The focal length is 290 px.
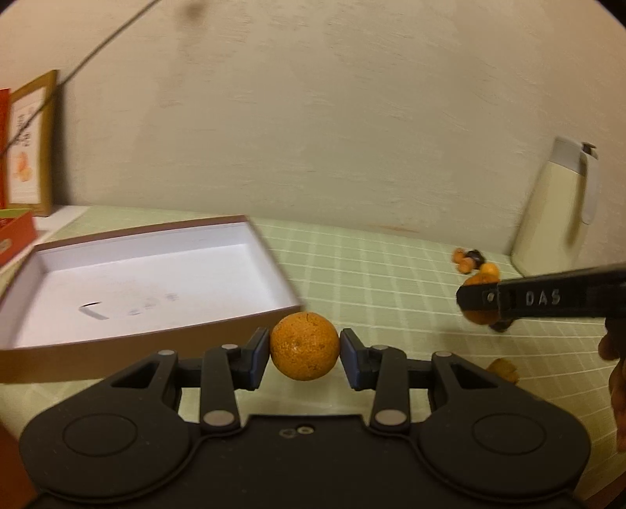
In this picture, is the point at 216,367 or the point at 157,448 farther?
the point at 216,367

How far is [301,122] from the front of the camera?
0.445m

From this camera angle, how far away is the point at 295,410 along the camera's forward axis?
0.200 m

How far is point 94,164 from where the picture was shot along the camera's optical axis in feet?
1.609

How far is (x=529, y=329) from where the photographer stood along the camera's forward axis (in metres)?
0.300

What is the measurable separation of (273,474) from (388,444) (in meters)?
0.025

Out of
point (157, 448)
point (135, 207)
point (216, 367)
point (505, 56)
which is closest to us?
point (157, 448)

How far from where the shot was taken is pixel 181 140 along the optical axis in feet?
1.533

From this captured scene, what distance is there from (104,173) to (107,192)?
43 mm

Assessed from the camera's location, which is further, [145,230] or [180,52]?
[180,52]

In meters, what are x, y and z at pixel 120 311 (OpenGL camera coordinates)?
(-0.197, -0.048, -0.260)

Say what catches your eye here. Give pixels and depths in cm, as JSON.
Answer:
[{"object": "cream thermos jug", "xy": [556, 231], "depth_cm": 35.4}]

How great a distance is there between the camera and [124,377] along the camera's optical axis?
0.239 feet

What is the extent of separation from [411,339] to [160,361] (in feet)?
0.825

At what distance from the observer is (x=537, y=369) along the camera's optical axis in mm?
238

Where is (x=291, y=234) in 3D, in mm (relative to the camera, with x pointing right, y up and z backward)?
(-24, 50, -460)

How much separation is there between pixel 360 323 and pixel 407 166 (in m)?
0.310

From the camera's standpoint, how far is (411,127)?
43.0cm
